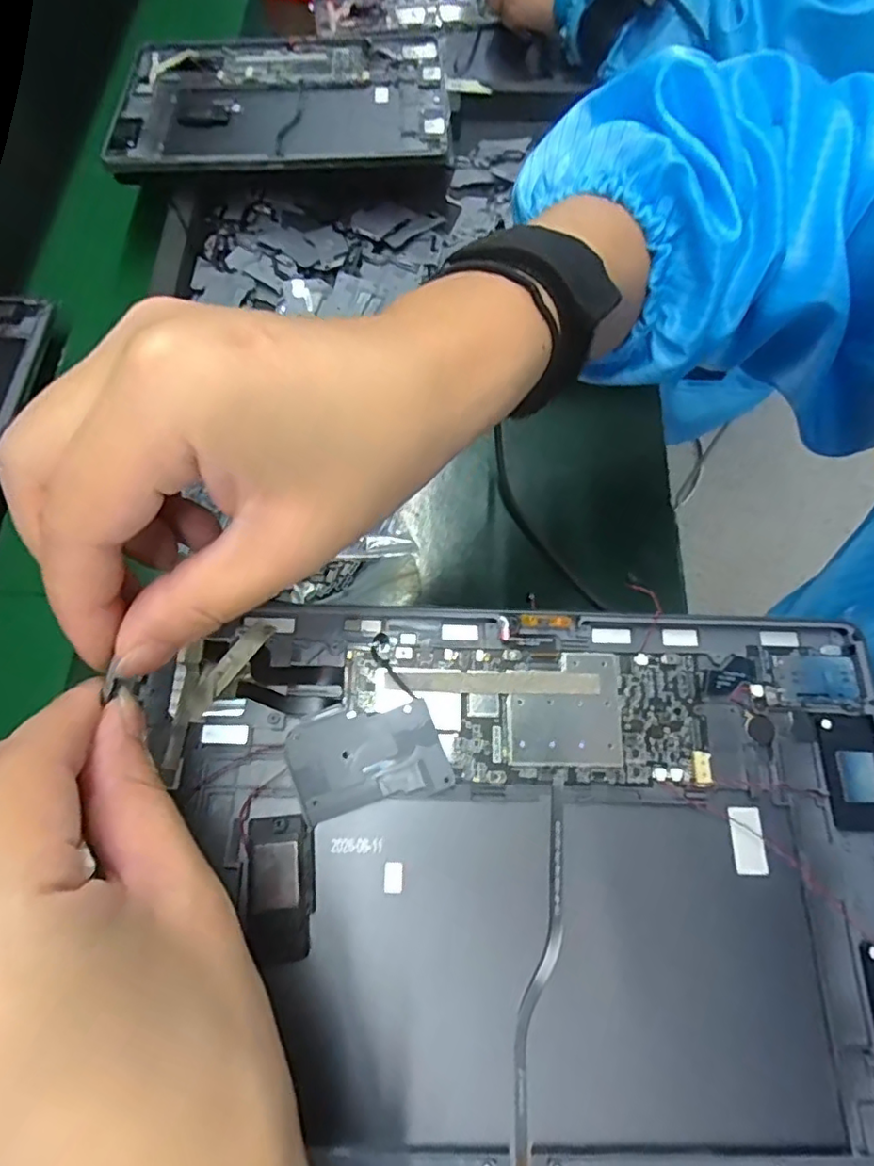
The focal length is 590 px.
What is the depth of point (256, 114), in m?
0.455
